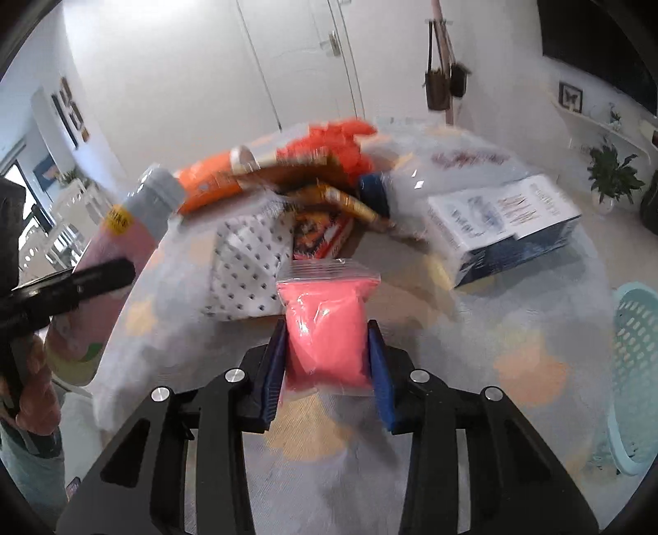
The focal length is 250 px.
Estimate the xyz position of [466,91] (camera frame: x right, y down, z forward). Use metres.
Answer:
(0.871, -1.108, 1.128)

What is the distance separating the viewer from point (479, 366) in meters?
0.122

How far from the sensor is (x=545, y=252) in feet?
0.496

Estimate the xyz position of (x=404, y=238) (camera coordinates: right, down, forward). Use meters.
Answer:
(0.061, -0.024, 0.196)

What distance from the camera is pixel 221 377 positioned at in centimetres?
7.5

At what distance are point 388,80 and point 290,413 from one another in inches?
72.48

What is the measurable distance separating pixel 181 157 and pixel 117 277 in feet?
7.074

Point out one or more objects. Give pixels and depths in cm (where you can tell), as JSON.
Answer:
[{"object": "dotted white pouch", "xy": [246, 264], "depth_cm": 18.1}, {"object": "teal basket", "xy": [635, 371]}, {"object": "white-blue box", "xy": [510, 222], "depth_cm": 14.2}, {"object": "blue cap", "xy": [374, 195], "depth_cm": 17.9}, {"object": "orange plastic bag", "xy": [329, 144]}]

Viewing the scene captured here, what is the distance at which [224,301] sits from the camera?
17.1 cm

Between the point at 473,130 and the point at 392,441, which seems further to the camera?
the point at 473,130

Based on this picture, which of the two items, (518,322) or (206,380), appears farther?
(206,380)

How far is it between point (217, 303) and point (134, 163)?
85.12 inches

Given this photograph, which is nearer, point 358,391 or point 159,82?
point 358,391

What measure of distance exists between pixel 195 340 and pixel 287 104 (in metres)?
2.196

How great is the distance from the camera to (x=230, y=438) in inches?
2.05

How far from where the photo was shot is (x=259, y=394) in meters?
0.072

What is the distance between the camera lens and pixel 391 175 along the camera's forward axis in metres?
0.183

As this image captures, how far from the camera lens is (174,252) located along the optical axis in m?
0.256
